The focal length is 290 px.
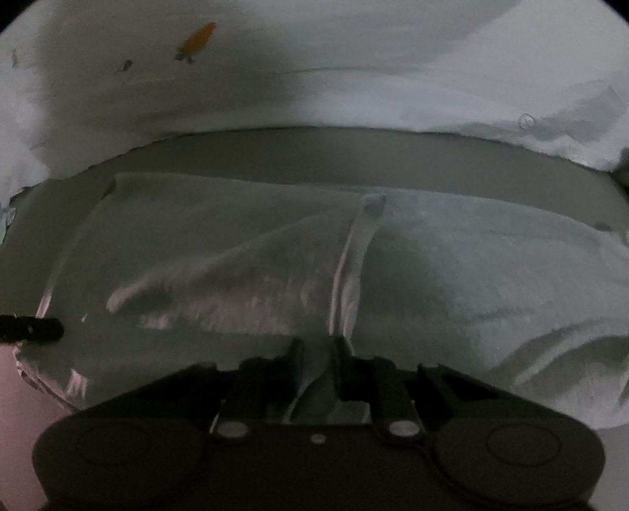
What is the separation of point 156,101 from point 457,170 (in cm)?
42.3

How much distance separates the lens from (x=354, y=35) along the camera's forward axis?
28.4 cm

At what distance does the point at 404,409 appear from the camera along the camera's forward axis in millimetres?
62

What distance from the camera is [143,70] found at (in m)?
0.27

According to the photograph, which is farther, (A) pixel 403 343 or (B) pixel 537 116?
(B) pixel 537 116

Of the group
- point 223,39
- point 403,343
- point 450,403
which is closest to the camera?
point 450,403

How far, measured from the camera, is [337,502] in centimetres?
3.5

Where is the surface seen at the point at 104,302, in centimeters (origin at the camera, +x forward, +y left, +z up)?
(18.9, 17.7, -2.6)

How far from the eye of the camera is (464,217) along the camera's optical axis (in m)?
0.25

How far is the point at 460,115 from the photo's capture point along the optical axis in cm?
35.9

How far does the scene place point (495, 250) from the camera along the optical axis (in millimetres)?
224

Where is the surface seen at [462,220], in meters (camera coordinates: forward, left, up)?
(0.249, -0.133, 0.046)

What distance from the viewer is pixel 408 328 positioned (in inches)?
7.20

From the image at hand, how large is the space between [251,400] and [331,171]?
0.28 metres

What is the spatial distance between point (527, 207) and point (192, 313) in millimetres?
351

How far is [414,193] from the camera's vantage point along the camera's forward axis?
274 mm

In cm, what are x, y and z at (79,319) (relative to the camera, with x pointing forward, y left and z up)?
(17.8, 20.2, -4.1)

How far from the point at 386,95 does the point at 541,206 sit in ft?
0.83

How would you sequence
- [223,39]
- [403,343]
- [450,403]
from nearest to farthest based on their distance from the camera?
[450,403]
[403,343]
[223,39]

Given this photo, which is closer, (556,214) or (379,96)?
(556,214)

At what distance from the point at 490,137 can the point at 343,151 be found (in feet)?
0.85

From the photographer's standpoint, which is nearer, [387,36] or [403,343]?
[403,343]

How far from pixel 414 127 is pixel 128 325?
16.73 inches
